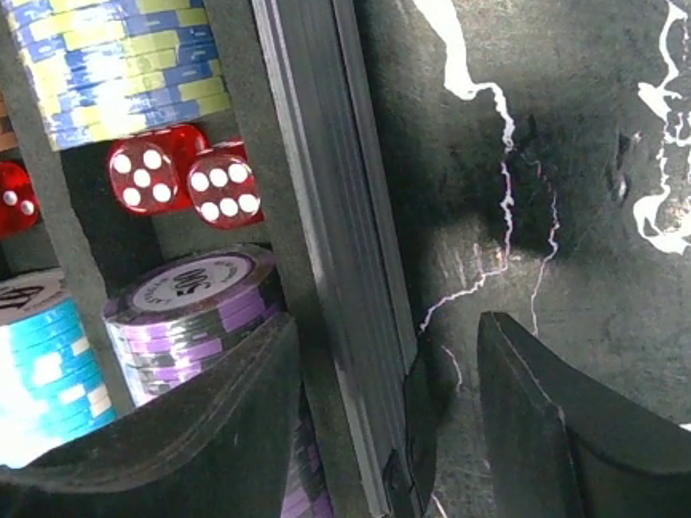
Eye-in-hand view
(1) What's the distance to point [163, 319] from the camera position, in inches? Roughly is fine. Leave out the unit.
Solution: 6
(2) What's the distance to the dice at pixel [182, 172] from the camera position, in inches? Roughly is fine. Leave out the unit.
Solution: 6
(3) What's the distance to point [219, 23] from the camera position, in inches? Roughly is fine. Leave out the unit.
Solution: 5
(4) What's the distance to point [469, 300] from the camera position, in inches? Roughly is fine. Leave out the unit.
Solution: 8
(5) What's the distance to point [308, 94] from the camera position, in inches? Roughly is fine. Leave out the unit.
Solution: 5
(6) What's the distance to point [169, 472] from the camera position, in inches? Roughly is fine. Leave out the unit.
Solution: 3
